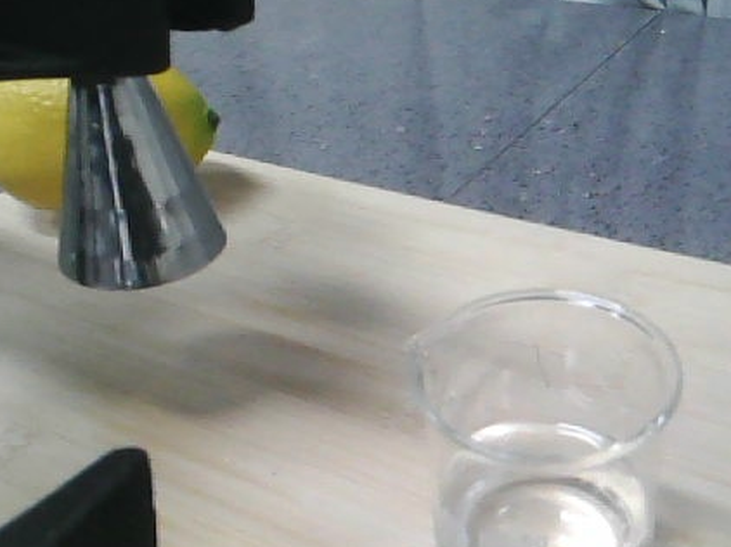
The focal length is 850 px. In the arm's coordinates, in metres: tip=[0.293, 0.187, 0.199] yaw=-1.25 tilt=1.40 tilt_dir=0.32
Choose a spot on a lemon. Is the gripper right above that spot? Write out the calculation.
Lemon: at (19, 118)
Where the gripper would land: below the picture
Error right in the picture ≈ -0.151 m
Error up in the picture ≈ 0.202 m
Picture right, in the arm's axes = (cos(yaw), sin(yaw)) = (cos(-1.25), sin(-1.25)) = (0.315, -0.949)
Picture up, in the arm's axes = (-sin(yaw), cos(yaw)) = (0.949, 0.315)
Move = error right * picture right + error up * picture up = -0.151 * (0.315, -0.949) + 0.202 * (0.949, 0.315) = (0.144, 0.207) m
Goal = tip + move = (0.293, 0.187) + (0.144, 0.207) = (0.437, 0.394) m
Length of the move = sqrt(0.144^2 + 0.207^2) = 0.252 m
Lined up (within 0.02 m)? 0.252 >= 0.02, so no
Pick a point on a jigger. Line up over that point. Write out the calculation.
Jigger: at (139, 224)
Where the gripper would land: below the picture
Error right in the picture ≈ -0.078 m
Error up in the picture ≈ 0.102 m
Picture right, in the arm's axes = (cos(yaw), sin(yaw)) = (cos(-1.25), sin(-1.25)) = (0.315, -0.949)
Picture up, in the arm's axes = (-sin(yaw), cos(yaw)) = (0.949, 0.315)
Move = error right * picture right + error up * picture up = -0.078 * (0.315, -0.949) + 0.102 * (0.949, 0.315) = (0.072, 0.106) m
Goal = tip + move = (0.293, 0.187) + (0.072, 0.106) = (0.365, 0.293) m
Length of the move = sqrt(0.072^2 + 0.106^2) = 0.128 m
Already lined up (within 0.02 m)? 0.128 >= 0.02, so no
